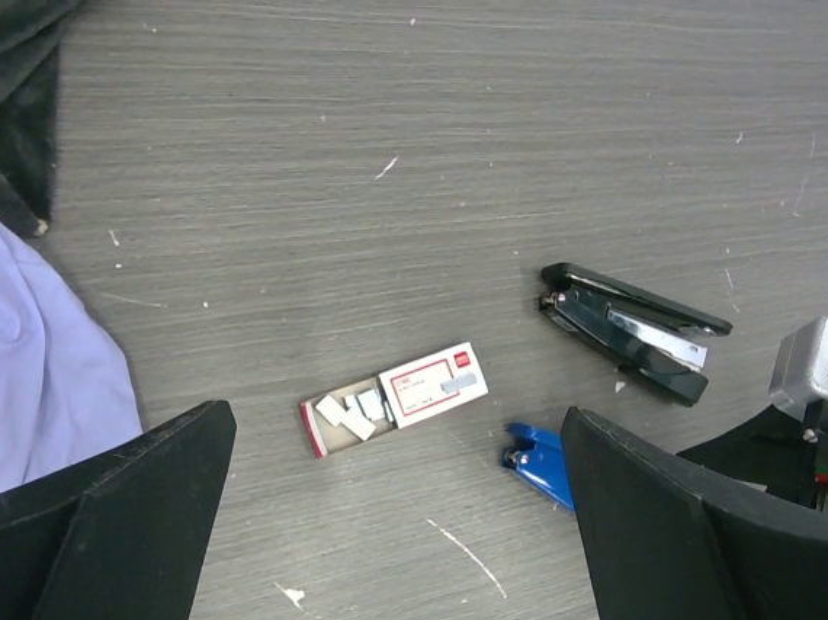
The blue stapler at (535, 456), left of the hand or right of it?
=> Right.
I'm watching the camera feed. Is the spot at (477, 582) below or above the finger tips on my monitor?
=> The spot at (477, 582) appears below the finger tips in the photo.
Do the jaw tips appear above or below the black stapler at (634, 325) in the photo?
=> In the photo, the jaw tips are below the black stapler at (634, 325).
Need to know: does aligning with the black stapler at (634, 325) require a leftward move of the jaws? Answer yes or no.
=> no
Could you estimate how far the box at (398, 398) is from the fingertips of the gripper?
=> Approximately 22 cm.
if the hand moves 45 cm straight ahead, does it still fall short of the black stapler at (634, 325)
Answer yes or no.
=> no
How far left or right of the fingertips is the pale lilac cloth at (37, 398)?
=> Maybe 19 cm to the left.
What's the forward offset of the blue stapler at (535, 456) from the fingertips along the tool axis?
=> 11 cm more.
